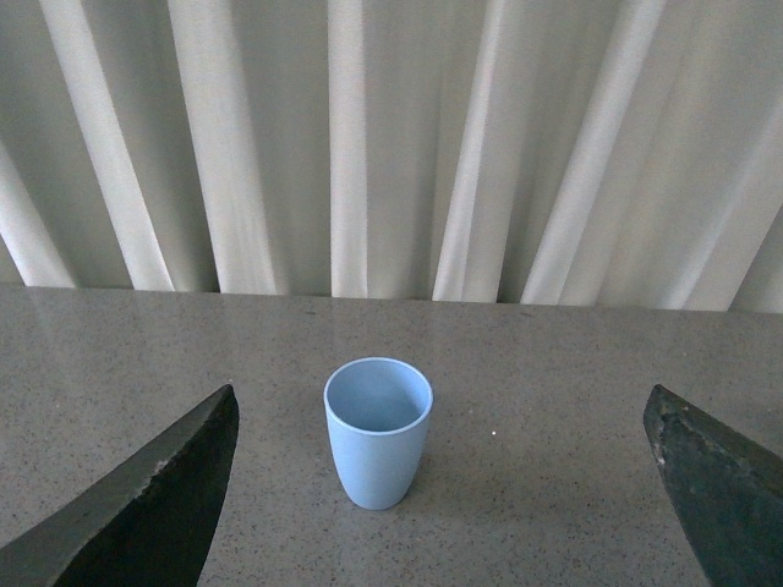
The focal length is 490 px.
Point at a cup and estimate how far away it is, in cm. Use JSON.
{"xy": [376, 396], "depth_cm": 40.4}
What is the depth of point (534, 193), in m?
0.60
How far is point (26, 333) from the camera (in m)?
0.58
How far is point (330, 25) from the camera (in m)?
0.47
